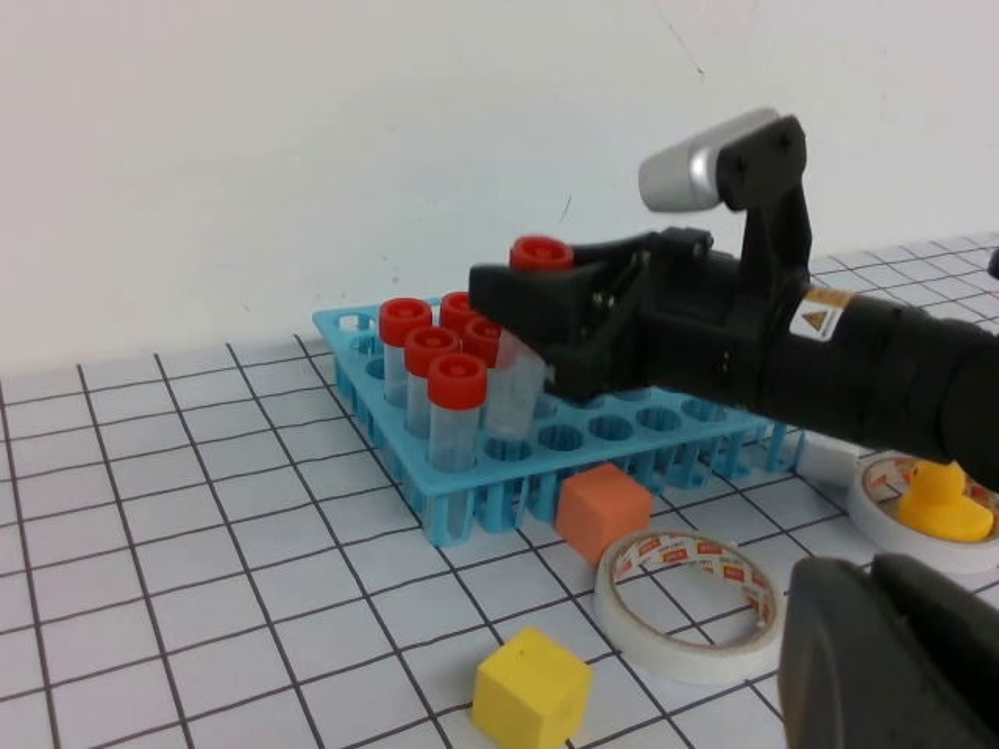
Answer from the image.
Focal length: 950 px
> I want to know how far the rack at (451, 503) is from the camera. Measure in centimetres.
48.8 centimetres
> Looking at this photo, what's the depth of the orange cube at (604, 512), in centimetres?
48.8 centimetres
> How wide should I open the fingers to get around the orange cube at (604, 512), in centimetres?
4.9 centimetres
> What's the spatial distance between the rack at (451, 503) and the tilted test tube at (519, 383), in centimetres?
7.3 centimetres
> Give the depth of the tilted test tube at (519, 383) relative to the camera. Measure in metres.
0.469 metres
